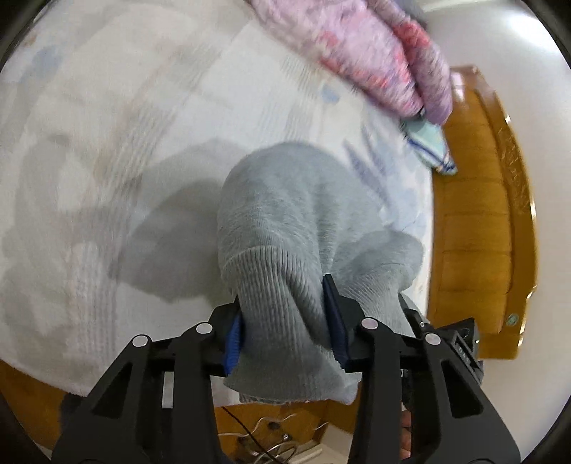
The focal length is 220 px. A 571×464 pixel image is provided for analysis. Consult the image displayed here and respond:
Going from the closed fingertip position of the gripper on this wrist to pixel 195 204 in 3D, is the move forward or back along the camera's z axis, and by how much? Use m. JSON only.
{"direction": "forward", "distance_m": 0.111}

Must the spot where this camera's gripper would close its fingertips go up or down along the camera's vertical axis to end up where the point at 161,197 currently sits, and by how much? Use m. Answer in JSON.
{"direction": "up", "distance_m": 0.072}

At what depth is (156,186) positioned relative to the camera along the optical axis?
21.1cm

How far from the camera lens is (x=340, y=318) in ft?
0.28

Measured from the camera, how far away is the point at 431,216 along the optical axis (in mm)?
830

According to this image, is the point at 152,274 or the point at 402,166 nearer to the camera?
the point at 152,274

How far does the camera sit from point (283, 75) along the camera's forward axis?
342 mm

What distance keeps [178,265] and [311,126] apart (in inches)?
12.93

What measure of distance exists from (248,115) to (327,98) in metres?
0.23

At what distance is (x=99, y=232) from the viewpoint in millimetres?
167

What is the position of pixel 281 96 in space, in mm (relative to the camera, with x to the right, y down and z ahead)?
(-8, -236, 334)

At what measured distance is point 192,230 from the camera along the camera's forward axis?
23.9 centimetres

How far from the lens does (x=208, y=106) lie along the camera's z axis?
24.9 cm

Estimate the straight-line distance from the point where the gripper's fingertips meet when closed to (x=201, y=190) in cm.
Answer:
17.4

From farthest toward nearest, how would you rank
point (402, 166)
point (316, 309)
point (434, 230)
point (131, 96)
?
point (434, 230) → point (402, 166) → point (131, 96) → point (316, 309)

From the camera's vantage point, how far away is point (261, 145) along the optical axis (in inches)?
11.97

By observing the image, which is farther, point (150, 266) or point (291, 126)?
point (291, 126)

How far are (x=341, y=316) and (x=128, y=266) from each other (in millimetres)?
216

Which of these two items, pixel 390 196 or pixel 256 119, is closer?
pixel 256 119

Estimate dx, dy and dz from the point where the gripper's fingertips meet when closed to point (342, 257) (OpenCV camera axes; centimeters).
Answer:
(3.9, -1.7, 1.7)

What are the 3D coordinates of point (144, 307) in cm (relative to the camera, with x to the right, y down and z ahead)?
(-15.5, 8.4, 19.5)

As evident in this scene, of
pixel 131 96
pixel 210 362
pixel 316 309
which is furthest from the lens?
pixel 131 96

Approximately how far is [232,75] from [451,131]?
120.8cm

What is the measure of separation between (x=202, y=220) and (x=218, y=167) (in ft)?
0.23

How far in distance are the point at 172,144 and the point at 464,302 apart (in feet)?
3.45

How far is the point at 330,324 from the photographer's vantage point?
0.09 metres

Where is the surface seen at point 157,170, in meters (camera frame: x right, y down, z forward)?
(-0.144, -0.068, 0.211)
